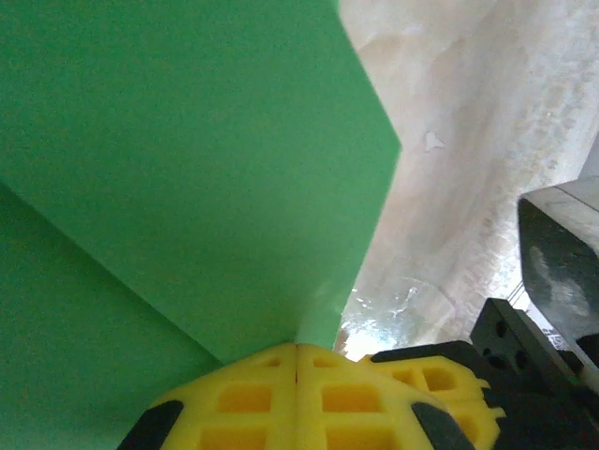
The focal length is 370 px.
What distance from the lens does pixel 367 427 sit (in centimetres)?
5.9

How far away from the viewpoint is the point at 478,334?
0.162 m

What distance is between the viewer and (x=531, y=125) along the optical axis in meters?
0.201

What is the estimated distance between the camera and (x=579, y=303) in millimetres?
101

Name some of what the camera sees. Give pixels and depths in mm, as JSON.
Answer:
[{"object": "paper", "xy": [187, 169], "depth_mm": 60}]

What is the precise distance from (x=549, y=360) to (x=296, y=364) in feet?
0.336

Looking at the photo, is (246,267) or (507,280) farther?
(507,280)

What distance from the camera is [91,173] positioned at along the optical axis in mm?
49

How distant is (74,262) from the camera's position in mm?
53

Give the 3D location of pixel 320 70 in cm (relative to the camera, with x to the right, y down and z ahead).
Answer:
(0.5, -3.1, 7.1)

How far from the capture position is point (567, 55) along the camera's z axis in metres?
0.201

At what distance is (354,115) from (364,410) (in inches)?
2.49

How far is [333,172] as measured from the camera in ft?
0.287

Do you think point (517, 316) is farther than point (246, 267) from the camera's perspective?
Yes

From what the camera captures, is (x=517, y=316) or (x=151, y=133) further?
(x=517, y=316)

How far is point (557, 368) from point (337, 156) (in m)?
0.110

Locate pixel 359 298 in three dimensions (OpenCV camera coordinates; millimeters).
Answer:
(23, 24, 128)

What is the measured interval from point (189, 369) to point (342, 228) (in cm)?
5.1
